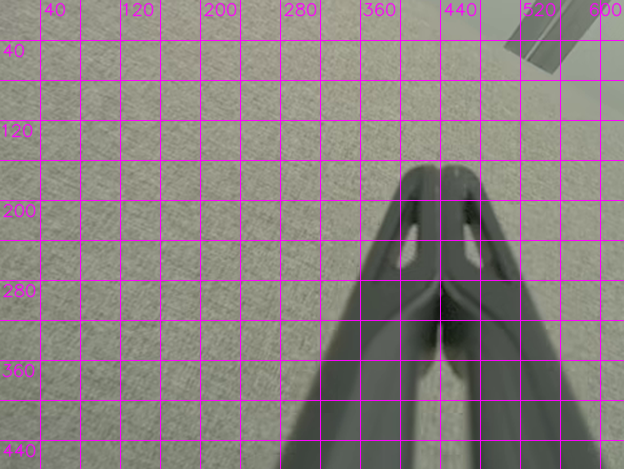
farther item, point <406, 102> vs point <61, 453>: Point <406, 102>
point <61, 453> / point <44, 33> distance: 16.6cm
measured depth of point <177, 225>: 23.0cm
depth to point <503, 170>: 32.0cm
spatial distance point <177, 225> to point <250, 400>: 6.5cm
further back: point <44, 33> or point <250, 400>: Point <44, 33>
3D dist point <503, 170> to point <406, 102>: 6.3cm
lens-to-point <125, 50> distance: 27.4cm
